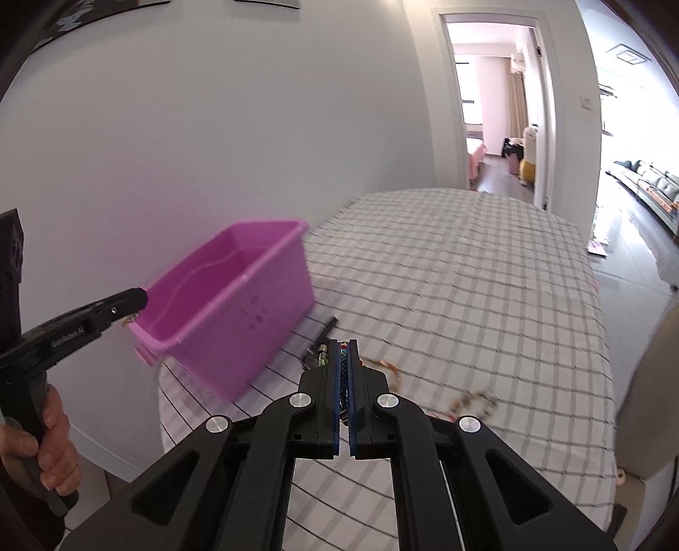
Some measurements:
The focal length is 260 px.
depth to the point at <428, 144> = 175.8 cm
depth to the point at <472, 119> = 438.4 cm
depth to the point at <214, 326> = 33.7 cm
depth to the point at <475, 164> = 319.2 cm
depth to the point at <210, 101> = 45.7 cm
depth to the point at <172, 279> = 47.4 cm
